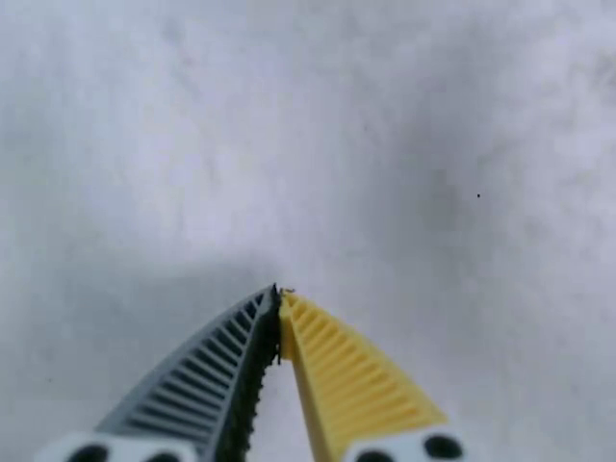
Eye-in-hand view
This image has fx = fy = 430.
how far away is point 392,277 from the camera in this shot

14.2 cm

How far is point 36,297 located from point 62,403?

3.6 cm

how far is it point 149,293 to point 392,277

8.1 cm

